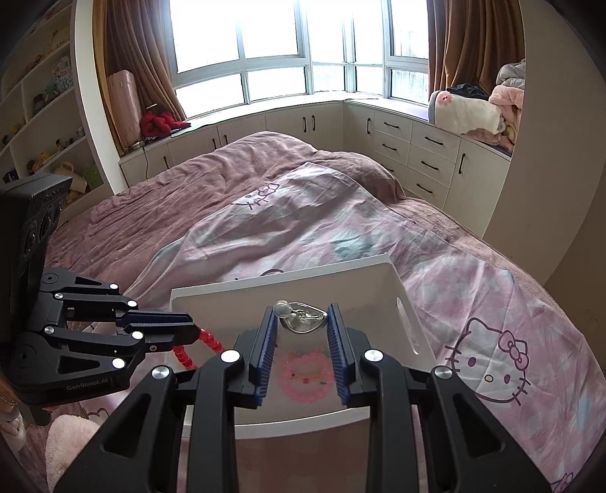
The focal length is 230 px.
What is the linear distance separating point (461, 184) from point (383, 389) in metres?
1.44

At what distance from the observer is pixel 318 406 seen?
0.826ft

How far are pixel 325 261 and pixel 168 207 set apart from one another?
54.9cm

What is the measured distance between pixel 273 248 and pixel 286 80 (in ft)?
7.35

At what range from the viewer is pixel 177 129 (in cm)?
133.5

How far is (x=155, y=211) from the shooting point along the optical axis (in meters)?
0.64

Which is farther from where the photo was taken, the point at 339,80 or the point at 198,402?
the point at 339,80

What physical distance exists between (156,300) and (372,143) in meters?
1.75

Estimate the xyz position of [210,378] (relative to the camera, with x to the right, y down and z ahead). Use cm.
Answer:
(-3.2, 4.3, 6.6)

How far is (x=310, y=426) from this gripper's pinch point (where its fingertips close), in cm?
12.3

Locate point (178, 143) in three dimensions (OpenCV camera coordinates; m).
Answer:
(-0.813, -0.714, 1.251)

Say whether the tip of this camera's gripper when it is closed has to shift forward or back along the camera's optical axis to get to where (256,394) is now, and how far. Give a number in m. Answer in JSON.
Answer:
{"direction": "back", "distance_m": 0.062}

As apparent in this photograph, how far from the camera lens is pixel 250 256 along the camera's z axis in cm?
42.4

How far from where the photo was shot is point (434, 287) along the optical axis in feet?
1.16

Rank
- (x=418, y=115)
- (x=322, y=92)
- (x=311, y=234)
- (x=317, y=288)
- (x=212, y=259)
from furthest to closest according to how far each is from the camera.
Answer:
1. (x=322, y=92)
2. (x=418, y=115)
3. (x=311, y=234)
4. (x=212, y=259)
5. (x=317, y=288)

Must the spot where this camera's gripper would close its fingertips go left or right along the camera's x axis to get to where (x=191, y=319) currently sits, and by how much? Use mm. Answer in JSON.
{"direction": "left", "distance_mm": 88}

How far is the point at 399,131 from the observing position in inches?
52.22

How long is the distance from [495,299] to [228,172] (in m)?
0.83

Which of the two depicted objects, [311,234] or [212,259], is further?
[311,234]

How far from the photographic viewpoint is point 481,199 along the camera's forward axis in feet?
3.29

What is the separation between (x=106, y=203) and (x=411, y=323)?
1231 millimetres

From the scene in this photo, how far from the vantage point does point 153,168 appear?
124.2 cm

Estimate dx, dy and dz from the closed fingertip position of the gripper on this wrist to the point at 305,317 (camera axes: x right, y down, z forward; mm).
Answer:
(0, -1, -5)

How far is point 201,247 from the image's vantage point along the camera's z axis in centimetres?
41.5

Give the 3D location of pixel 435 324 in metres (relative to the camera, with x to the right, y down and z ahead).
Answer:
(0.205, 0.110, 0.306)

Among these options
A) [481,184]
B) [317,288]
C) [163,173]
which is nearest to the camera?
[317,288]
